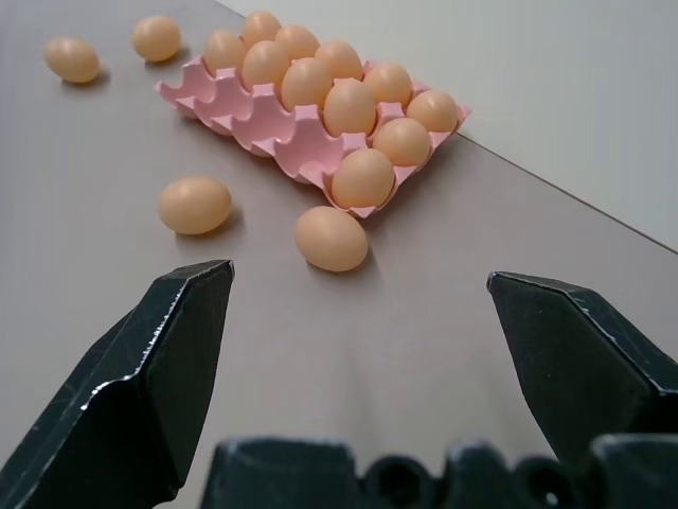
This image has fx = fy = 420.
Depth of the corner egg @ (332, 237) from the viewer? Round it. 25cm
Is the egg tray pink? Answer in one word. Yes
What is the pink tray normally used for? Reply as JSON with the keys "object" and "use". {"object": "pink tray", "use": "holding and storing eggs"}
How far should the jaws open to grab the corner egg @ (332, 237)? Round it. 5cm
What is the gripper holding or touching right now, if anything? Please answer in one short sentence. The gripper isn't holding anything.
